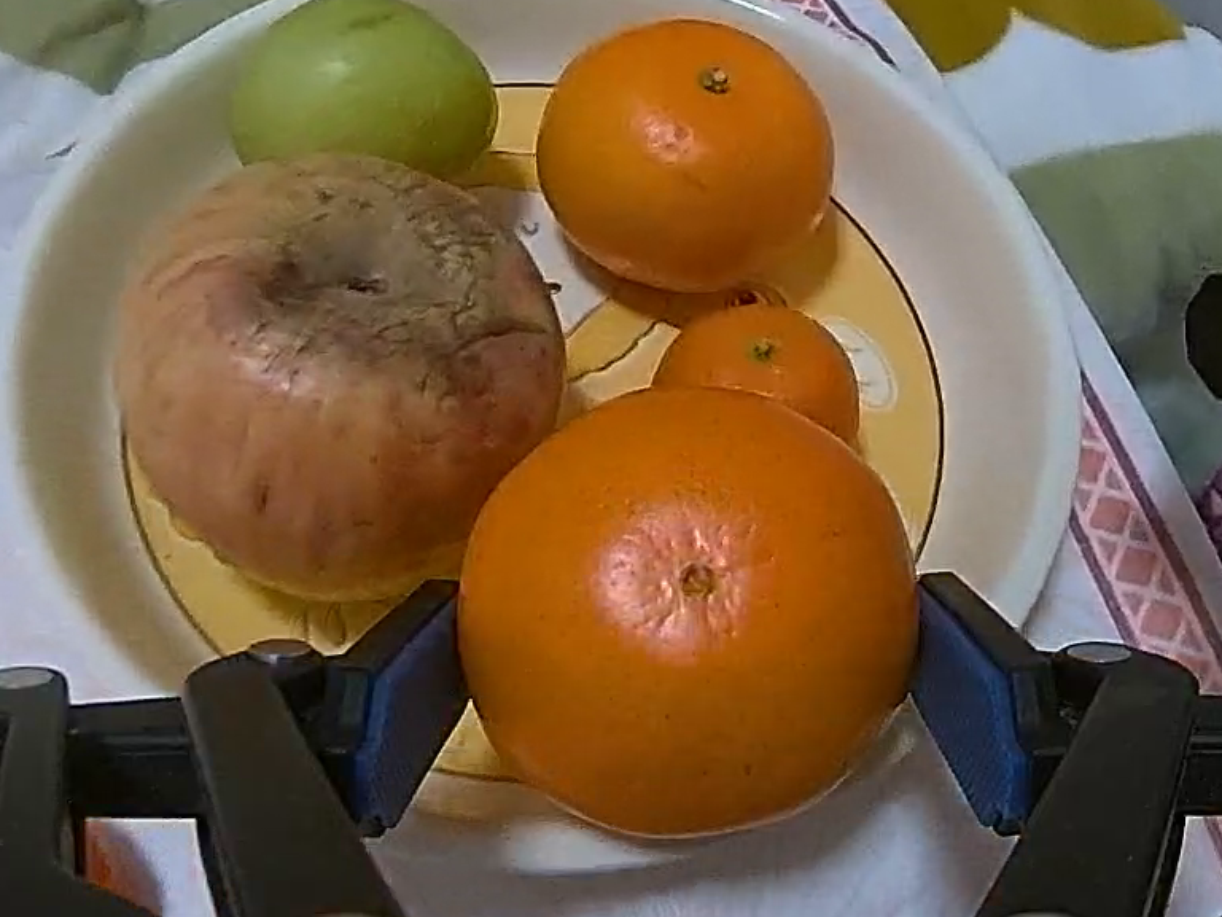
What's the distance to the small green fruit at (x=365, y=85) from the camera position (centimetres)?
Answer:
The depth is 21.4 centimetres.
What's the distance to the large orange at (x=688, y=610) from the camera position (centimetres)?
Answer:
The depth is 12.3 centimetres.
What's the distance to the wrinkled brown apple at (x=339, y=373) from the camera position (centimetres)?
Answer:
The depth is 15.6 centimetres.
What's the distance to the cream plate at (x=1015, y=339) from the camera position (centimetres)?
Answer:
The depth is 22.7 centimetres.
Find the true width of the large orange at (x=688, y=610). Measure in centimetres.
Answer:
About 5.3 centimetres, judging by the image.
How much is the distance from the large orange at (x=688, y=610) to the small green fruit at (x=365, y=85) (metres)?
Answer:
roughly 0.133 metres
